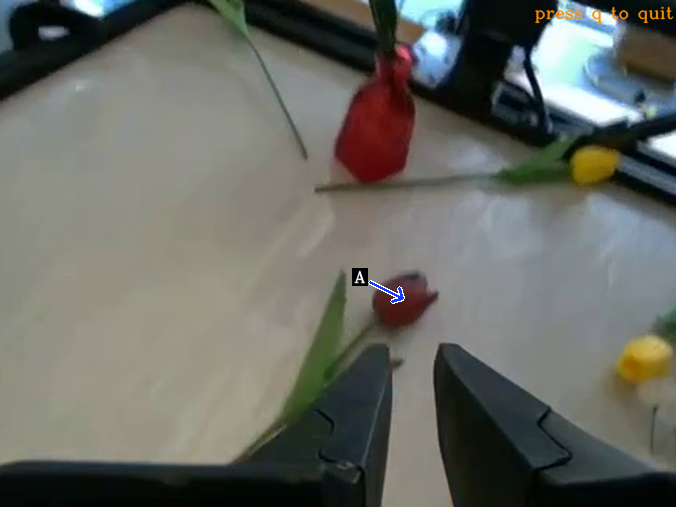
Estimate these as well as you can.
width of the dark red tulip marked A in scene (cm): 4.7
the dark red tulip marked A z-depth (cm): 36.6
